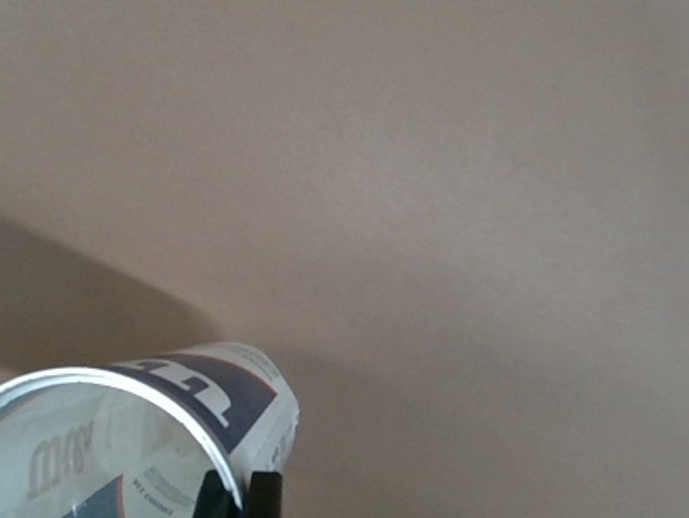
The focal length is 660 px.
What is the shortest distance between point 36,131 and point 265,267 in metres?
0.145

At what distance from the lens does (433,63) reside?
38.9cm

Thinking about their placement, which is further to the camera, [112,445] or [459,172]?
[459,172]

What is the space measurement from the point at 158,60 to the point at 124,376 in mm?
237

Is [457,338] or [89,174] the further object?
[457,338]

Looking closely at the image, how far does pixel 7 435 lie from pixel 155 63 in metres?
0.230

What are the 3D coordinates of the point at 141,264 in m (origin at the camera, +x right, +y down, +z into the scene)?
(-0.115, 0.003, 0.364)

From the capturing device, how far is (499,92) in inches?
15.90

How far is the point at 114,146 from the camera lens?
1.139 ft

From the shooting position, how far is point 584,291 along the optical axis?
45.1 cm

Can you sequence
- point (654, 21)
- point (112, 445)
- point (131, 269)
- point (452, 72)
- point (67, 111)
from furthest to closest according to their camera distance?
point (654, 21) > point (452, 72) > point (131, 269) > point (67, 111) > point (112, 445)

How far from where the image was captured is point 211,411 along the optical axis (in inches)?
6.27

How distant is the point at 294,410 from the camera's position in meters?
0.277

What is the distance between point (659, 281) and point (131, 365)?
0.400 meters

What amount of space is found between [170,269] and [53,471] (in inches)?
7.48

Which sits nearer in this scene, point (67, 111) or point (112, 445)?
point (112, 445)

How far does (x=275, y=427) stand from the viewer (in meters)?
0.217

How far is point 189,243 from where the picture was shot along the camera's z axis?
36.9cm

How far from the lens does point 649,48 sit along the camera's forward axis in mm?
426

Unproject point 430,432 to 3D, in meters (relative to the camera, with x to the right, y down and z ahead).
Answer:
(0.057, 0.116, 0.441)

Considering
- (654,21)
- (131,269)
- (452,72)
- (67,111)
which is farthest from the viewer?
(654,21)

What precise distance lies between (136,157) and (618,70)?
29.5cm

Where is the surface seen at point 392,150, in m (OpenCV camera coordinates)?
(0.027, -0.063, 0.393)
